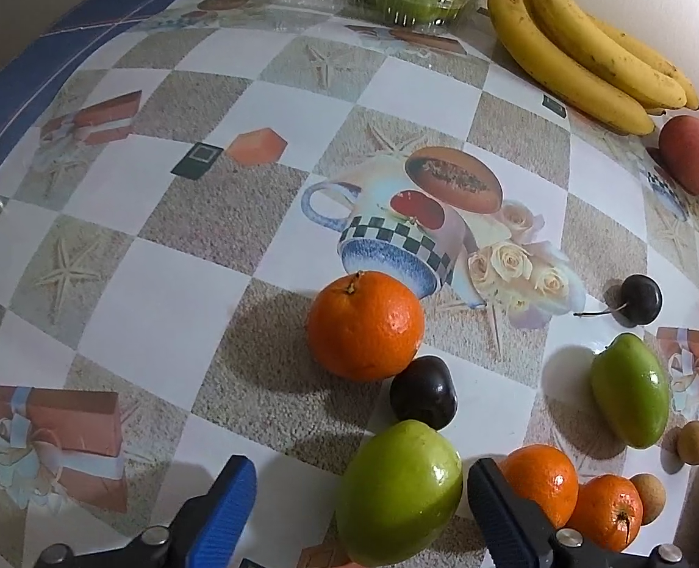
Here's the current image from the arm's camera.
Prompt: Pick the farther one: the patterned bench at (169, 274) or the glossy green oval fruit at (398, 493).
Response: The patterned bench is more distant.

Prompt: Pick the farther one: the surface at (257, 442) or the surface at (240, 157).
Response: The surface at (240, 157) is more distant.

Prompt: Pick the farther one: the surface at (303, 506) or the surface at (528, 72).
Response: The surface at (528, 72) is more distant.

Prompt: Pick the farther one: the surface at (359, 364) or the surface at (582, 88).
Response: The surface at (582, 88) is more distant.

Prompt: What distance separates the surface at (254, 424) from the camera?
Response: I'd say 13.2 centimeters.

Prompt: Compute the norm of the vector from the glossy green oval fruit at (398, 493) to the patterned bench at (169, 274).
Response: Just about 13.1 centimeters.

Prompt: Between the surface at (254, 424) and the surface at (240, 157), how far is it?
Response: ~13.3 centimeters

